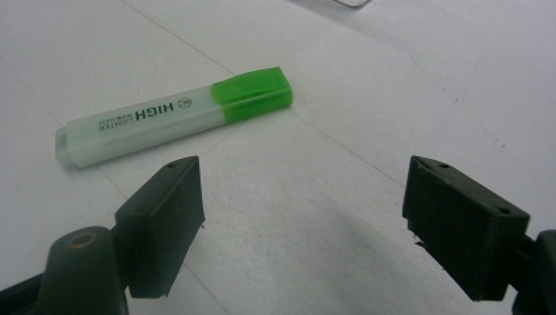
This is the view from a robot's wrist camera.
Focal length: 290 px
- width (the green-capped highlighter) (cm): 2
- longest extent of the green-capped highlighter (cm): 12
